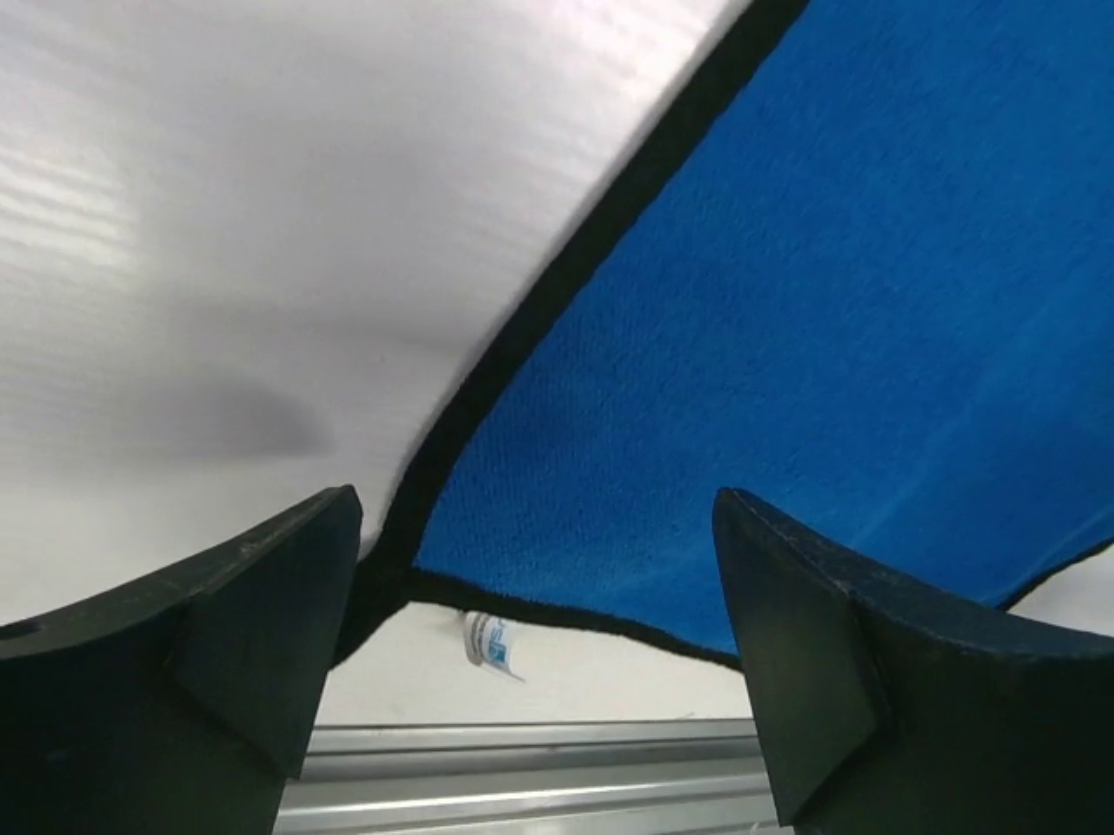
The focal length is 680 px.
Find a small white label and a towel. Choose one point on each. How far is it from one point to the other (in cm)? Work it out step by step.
Small white label: at (493, 642), depth ≈ 21.5 cm
Towel: at (784, 296), depth ≈ 18.0 cm
Offset across the image ≈ 13.1 cm
Depth offset = 21.5 - 18.0 = 3.5 cm
Total distance = √(offset across the image² + depth offset²) = √(13.1² + 3.5²) = 13.6 cm
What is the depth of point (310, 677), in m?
0.123
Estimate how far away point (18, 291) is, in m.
0.125
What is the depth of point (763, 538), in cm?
11.8
